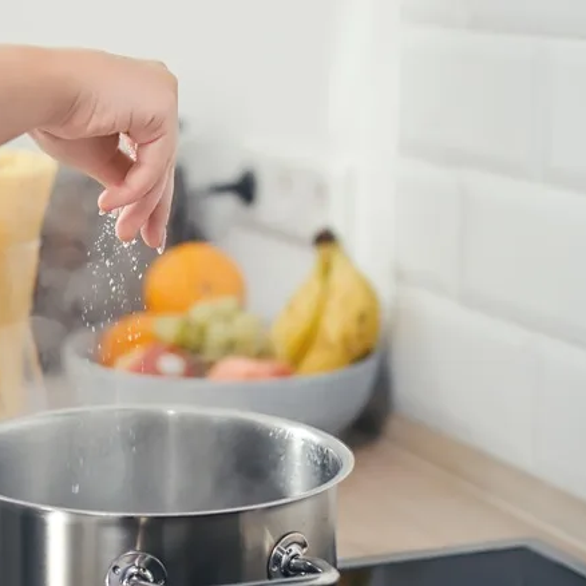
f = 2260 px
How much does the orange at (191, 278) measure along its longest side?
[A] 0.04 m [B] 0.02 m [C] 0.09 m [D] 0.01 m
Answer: [C]
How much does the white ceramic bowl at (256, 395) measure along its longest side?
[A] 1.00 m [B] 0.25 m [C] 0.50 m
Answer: [B]
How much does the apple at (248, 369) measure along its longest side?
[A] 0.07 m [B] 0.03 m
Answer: [A]
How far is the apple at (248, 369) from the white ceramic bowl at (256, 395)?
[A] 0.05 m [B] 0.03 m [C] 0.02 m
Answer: [B]
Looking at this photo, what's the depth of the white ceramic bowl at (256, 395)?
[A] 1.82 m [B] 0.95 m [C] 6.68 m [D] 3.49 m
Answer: [A]
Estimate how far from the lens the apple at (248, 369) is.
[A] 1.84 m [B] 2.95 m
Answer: [A]
